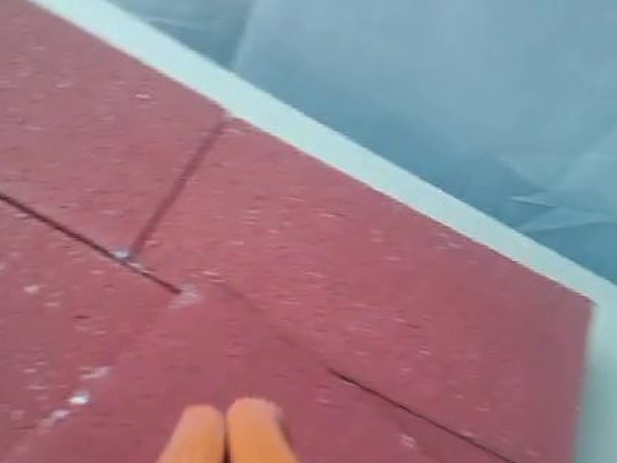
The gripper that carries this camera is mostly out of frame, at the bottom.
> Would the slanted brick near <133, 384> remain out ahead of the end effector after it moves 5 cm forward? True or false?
True.
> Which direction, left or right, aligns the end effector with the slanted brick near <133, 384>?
Left, as far as I can tell.
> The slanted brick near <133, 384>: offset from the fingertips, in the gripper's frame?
You'd move 3.4 cm left, 5.5 cm down and 12.1 cm forward.
